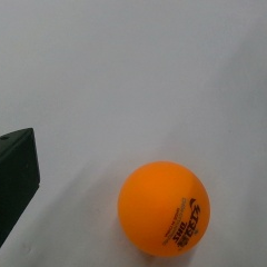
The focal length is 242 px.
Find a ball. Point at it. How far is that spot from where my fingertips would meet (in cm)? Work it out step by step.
Where the fingertips would meet: pixel (151, 137), depth ≈ 11.2 cm
Ball: pixel (164, 209), depth ≈ 9.0 cm
Forward = object depth − fingertip depth = 9.0 − 11.2 = -2.2 cm
Right of the fingertips ≈ 0.3 cm
Down from the fingertips ≈ 2.7 cm
Straight-line distance = √(forward² + right² + down²) = √((-2.2)² + 0.3² + 2.7²) = 3.5 cm
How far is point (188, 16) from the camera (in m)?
0.250
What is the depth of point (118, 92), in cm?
17.3
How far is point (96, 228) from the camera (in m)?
0.118
